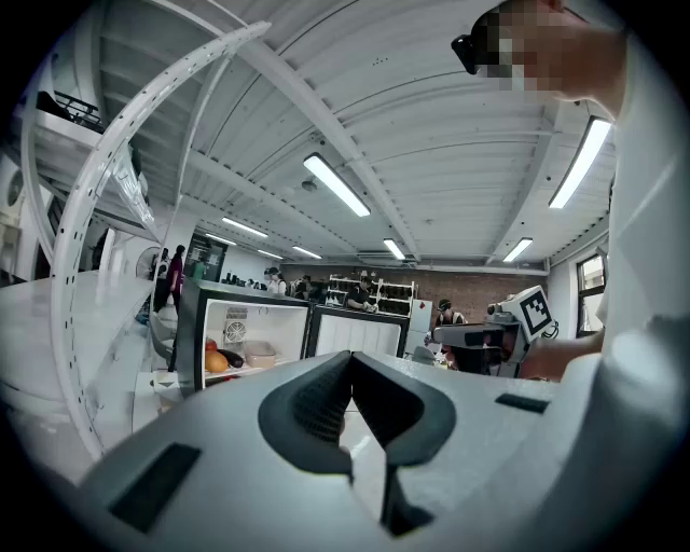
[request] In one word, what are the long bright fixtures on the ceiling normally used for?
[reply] Lighting
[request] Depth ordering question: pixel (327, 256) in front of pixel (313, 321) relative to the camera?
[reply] No
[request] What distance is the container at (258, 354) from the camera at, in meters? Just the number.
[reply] 0.51
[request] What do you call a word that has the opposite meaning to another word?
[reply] A word with the opposite meaning is called an antonym.
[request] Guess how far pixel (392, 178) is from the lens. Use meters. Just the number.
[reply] 1.95
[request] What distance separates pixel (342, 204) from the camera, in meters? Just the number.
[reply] 2.83
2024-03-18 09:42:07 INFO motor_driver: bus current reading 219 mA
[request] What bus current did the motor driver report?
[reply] 219 mA
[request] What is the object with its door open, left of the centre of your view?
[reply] It is a small fridge with some food inside.
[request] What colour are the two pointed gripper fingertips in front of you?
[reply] The gripper fingertips are black.
